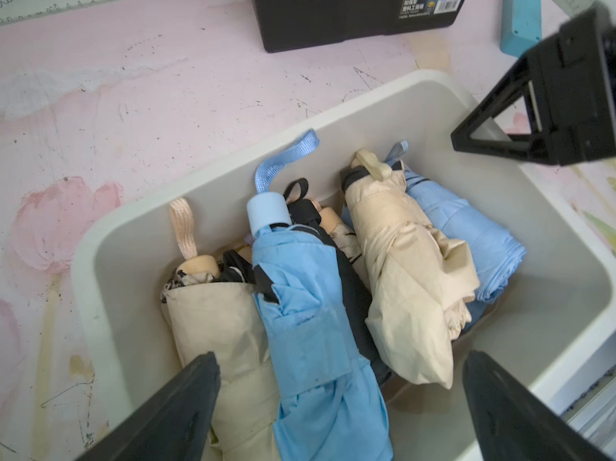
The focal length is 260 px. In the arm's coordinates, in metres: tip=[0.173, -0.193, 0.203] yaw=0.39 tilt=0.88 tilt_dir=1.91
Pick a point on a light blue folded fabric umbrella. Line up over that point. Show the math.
Light blue folded fabric umbrella: at (304, 316)
Going straight down, the gripper lands at: (336, 359)
Error right in the picture ≈ -0.019 m
Error up in the picture ≈ 0.021 m
Picture right, in the arm's axes = (cos(yaw), sin(yaw)) = (cos(0.39), sin(0.39)) = (0.925, 0.380)
Picture up, in the arm's axes = (-sin(yaw), cos(yaw)) = (-0.380, 0.925)
Move = error right × picture right + error up × picture up = -0.019 × (0.925, 0.380) + 0.021 × (-0.380, 0.925) = (-0.026, 0.012) m
Goal = tip + move = (0.173, -0.193) + (-0.026, 0.012) = (0.147, -0.181) m
Length of the move = √((-0.026)² + 0.012²) = 0.029 m
Lined up before moving (within 0.02 m)? 0.029 ≥ 0.02, so no
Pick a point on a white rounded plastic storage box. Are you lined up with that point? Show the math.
White rounded plastic storage box: at (103, 250)
Going straight down, the gripper lands at: (336, 359)
Error right in the picture ≈ -0.138 m
Error up in the picture ≈ 0.056 m
Picture right, in the arm's axes = (cos(yaw), sin(yaw)) = (cos(0.39), sin(0.39)) = (0.925, 0.380)
Picture up, in the arm's axes = (-sin(yaw), cos(yaw)) = (-0.380, 0.925)
Move = error right × picture right + error up × picture up = -0.138 × (0.925, 0.380) + 0.056 × (-0.380, 0.925) = (-0.149, -0.001) m
Goal = tip + move = (0.173, -0.193) + (-0.149, -0.001) = (0.024, -0.194) m
Length of the move = √((-0.149)² + (-0.001)²) = 0.149 m
Lined up (within 0.02 m)? 0.149 ≥ 0.02, so no
